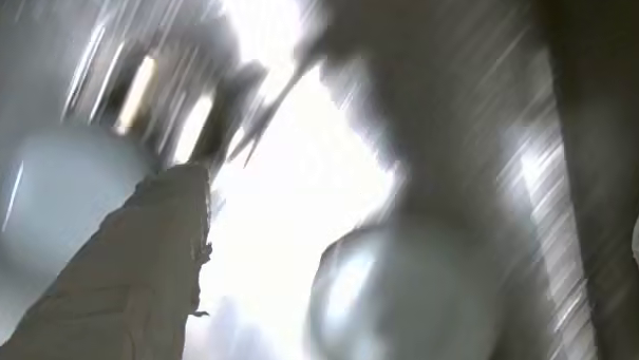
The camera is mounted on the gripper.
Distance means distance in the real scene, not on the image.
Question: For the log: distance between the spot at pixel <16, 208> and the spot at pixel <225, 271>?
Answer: 14.5 centimetres.

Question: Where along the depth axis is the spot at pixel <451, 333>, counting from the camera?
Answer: 45.0 centimetres.

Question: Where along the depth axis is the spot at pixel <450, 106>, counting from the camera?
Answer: 44.2 centimetres.

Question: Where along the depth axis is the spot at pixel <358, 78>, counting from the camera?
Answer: 44.4 centimetres.

